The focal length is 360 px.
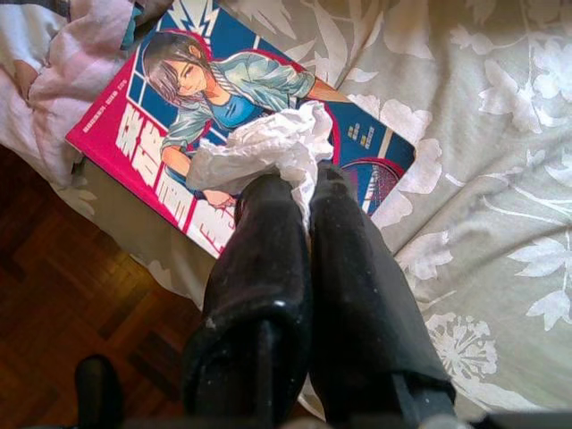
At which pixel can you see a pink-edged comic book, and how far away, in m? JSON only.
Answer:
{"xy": [170, 107], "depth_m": 0.255}

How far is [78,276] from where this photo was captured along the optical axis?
0.701 metres

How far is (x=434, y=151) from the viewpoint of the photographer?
26.2cm

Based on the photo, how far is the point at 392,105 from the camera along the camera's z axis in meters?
0.266

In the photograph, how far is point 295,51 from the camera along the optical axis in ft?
0.876

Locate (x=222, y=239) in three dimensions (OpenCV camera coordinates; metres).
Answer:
(-0.043, 0.020, 0.247)

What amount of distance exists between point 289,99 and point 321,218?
0.203m

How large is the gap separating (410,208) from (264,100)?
0.130m

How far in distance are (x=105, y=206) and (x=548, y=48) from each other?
0.359 m

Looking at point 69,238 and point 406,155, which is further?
point 69,238

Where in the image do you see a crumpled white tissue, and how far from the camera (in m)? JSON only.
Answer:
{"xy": [263, 147], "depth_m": 0.088}

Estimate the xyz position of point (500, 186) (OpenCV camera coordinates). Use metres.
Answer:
(0.158, -0.018, 0.264)

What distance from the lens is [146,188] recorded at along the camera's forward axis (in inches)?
9.84

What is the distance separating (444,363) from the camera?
25.6cm

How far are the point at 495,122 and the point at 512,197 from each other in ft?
0.185

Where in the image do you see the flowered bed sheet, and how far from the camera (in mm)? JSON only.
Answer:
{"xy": [483, 180], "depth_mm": 263}

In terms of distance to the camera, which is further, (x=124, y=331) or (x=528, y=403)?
(x=124, y=331)

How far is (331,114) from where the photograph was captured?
0.252 meters

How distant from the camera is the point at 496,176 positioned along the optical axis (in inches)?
10.38

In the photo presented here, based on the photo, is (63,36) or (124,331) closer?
(63,36)
